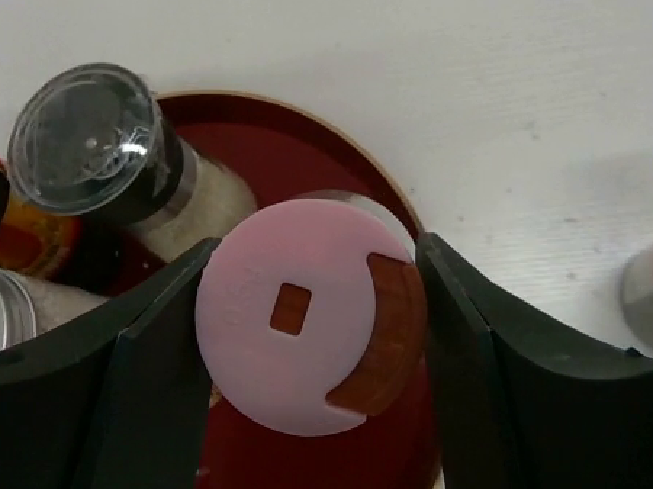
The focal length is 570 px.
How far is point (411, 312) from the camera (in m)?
0.112
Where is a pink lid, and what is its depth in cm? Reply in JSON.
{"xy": [296, 308], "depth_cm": 11.0}
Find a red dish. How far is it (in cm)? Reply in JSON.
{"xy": [311, 119], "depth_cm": 32.4}
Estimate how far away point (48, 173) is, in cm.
21.2
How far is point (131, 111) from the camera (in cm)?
21.5
